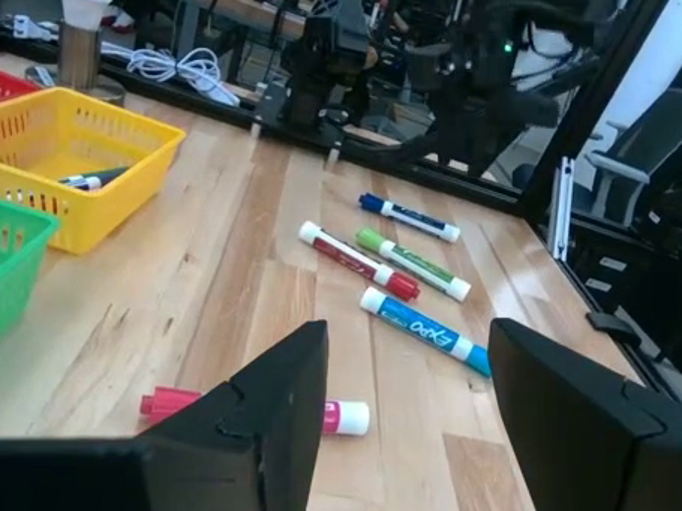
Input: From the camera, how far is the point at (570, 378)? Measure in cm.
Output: About 7.3 centimetres.
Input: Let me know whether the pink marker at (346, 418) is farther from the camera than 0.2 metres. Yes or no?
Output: Yes
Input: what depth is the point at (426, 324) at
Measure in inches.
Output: That's 14.8 inches.
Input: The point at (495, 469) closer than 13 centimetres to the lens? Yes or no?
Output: No
